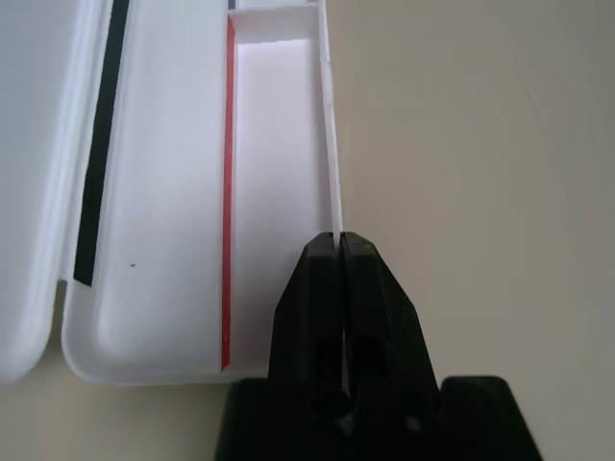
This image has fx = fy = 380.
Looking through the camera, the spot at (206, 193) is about 13 cm away.
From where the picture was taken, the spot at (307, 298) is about 8 cm away.
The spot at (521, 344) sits 12 cm from the camera.
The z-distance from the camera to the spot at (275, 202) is 13 cm.
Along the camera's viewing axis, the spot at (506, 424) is 6 cm out.
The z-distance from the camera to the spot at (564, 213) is 13 cm.
